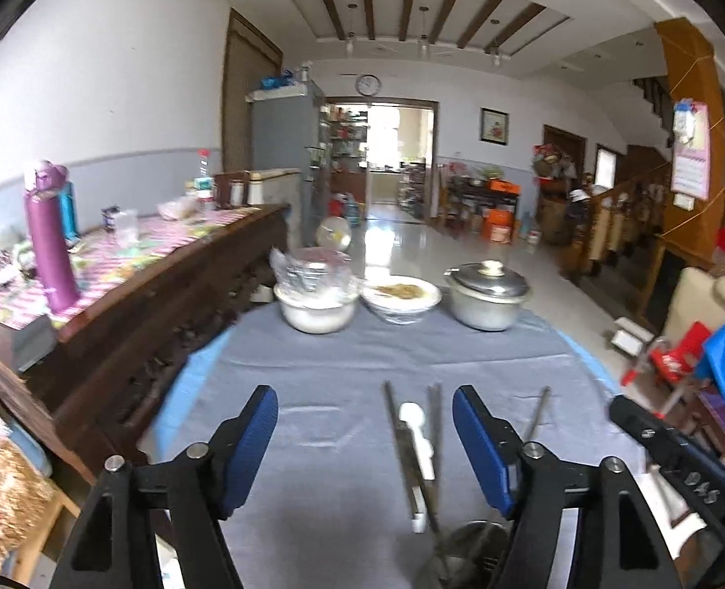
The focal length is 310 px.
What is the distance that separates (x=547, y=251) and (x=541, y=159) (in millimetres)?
1726

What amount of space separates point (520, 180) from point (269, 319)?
5043 millimetres

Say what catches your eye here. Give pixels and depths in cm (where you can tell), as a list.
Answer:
- dark wooden sideboard (166, 288): 43.7 cm
- covered dish (402, 296): 78.3 cm
- lidded steel pot (485, 296): 62.1 cm
- metal utensil cup (463, 573)
- purple flask (50, 241)
- white spoon (420, 442): 38.4 cm

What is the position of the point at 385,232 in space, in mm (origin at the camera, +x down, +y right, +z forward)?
(-861, 321, 4148)

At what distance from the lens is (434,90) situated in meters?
3.90

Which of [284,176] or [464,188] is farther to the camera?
[464,188]

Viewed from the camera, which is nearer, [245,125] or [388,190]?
[245,125]

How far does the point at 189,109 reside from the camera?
1.65 metres

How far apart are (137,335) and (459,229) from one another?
15.138 ft

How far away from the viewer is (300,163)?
2830 mm

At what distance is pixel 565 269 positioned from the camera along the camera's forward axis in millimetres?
2966

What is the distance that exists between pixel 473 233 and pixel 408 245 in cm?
147.5

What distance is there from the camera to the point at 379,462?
14.05 inches

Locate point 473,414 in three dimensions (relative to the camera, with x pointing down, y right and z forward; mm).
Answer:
(40, 38, 93)

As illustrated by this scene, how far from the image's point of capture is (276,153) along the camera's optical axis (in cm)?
278.7

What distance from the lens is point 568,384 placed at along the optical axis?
481 mm

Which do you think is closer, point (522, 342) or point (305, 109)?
point (522, 342)

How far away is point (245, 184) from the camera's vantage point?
135.6 centimetres
